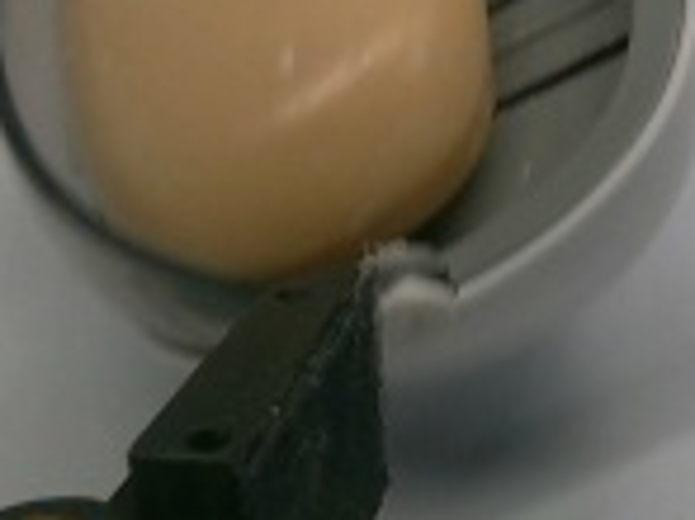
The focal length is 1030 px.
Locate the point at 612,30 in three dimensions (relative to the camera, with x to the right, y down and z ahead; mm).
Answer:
(36, -32, 137)

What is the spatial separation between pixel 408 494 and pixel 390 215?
0.142 ft

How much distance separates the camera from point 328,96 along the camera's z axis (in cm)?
12.6

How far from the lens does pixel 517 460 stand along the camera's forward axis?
0.149m

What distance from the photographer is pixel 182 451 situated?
0.228 feet

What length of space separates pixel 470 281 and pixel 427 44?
34 millimetres

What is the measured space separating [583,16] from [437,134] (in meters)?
0.032

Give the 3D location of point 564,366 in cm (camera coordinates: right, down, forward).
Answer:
(3.4, 1.7, 15.6)

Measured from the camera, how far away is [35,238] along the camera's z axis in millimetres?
180

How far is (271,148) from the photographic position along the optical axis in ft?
0.418

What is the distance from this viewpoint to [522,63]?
0.142 m

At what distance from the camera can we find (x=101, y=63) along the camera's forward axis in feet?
0.457

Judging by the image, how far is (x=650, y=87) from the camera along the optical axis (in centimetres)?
12.3

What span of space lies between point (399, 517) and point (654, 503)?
0.037 meters

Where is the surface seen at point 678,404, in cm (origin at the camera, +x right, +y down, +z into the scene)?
(5.0, 2.2, 15.1)

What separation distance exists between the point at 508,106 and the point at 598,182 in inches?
1.05

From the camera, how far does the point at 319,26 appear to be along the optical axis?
5.08 inches

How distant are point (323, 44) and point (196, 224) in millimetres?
27
